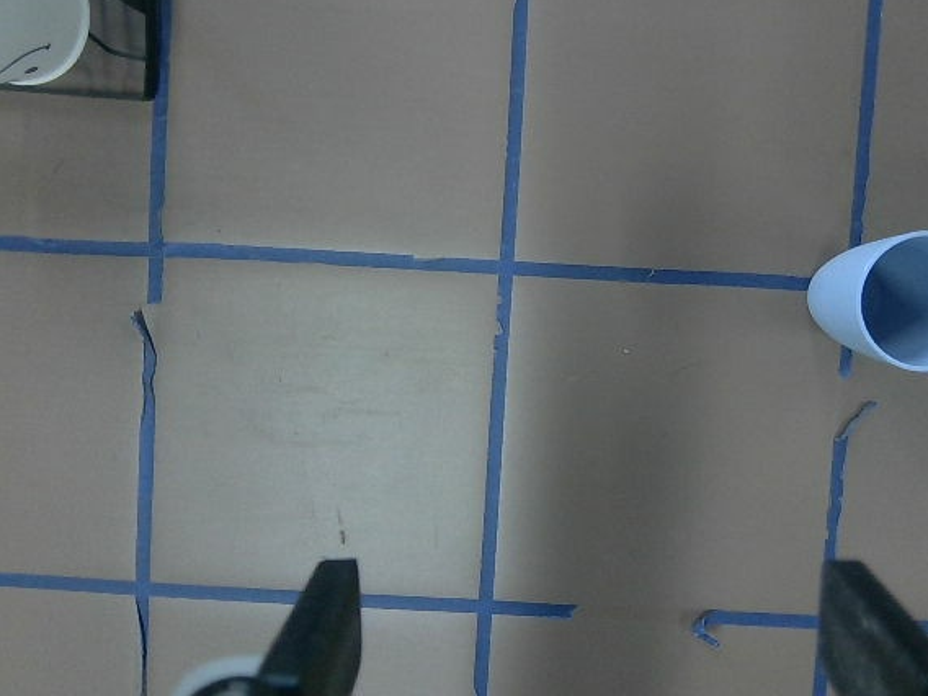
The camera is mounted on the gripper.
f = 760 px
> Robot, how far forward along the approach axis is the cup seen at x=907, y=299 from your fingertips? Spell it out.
thirty-four centimetres
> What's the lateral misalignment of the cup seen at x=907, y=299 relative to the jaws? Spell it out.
twenty-four centimetres to the right
